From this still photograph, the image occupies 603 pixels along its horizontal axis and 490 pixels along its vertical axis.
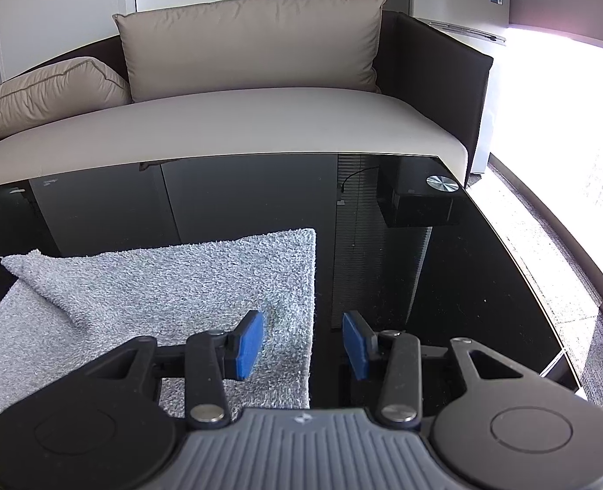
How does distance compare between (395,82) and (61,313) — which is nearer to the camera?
(61,313)

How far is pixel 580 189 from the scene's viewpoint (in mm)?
831

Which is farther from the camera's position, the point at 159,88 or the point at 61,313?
the point at 159,88

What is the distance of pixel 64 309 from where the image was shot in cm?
18.8

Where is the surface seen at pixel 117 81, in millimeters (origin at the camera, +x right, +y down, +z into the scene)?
(-723, -639, 1005)

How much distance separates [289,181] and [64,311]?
0.26 m

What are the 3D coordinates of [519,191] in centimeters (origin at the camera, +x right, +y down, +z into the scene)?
(102.8, -25.1, 127.1)

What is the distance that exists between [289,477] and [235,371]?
0.06 meters

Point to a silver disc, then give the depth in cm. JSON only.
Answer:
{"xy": [443, 184], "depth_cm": 34.5}

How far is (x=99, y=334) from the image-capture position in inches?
6.90

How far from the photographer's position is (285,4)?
856 mm

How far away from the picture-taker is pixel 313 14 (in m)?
0.86

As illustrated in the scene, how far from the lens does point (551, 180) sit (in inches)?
39.61

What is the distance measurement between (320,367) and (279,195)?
19.5 centimetres

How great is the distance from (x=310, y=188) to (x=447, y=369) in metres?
0.28

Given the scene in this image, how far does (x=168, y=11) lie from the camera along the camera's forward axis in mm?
868

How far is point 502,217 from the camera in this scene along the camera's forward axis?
44.48 inches

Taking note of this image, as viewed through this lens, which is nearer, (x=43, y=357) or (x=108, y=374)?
(x=108, y=374)
